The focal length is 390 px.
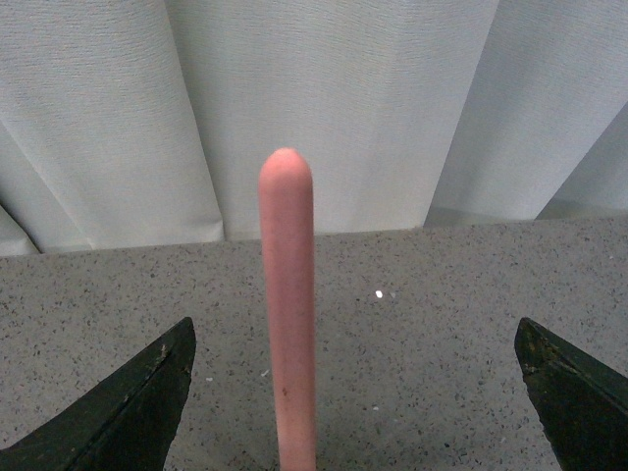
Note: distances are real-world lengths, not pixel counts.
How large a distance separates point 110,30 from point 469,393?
0.275 m

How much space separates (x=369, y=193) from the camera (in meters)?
0.286

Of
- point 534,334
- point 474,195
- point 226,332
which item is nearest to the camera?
point 534,334

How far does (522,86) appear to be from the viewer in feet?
0.876

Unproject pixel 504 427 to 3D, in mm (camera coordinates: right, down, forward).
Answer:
(116, 113, 235)

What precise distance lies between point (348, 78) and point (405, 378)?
0.185 m

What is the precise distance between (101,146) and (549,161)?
0.308m

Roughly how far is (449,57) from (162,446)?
21.9cm

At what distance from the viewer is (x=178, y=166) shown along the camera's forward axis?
0.238m

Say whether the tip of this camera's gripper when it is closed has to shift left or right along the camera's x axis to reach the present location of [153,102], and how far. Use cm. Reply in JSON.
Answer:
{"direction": "left", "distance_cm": 9.0}

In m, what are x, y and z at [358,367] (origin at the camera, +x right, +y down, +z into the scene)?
(0.029, 0.082, 0.253)

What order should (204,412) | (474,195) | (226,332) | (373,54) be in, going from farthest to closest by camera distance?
(474,195) > (226,332) > (204,412) > (373,54)

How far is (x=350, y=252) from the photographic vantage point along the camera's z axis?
0.309 metres

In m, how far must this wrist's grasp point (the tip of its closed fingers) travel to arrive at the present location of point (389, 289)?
0.196

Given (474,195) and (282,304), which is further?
(474,195)

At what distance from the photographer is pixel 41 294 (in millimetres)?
271

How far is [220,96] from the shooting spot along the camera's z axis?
9.10 inches

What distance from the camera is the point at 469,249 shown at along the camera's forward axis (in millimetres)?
316

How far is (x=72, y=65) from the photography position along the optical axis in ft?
0.561

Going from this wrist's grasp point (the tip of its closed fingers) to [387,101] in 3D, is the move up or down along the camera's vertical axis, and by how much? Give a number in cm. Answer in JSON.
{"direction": "up", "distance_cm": 10.1}

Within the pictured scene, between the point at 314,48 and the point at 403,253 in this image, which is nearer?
the point at 314,48

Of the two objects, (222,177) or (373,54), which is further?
(222,177)

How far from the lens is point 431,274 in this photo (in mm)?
300

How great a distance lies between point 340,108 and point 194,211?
0.124 metres

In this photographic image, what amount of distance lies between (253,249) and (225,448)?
139 millimetres

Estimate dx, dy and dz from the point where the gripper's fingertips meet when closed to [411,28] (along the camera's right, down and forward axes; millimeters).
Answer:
(39, -125, 87)

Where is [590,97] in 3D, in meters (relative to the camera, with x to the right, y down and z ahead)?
(0.181, -0.093, 0.253)
